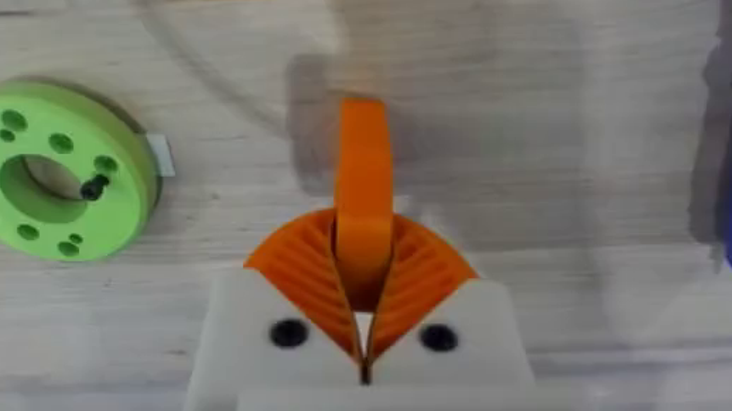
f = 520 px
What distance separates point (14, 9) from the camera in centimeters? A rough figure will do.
20cm.
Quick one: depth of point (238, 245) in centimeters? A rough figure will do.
27cm.
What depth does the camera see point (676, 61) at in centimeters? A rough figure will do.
22cm.
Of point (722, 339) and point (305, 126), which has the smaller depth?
Point (305, 126).
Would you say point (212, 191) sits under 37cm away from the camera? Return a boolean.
True
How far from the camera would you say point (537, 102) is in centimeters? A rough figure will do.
23cm.
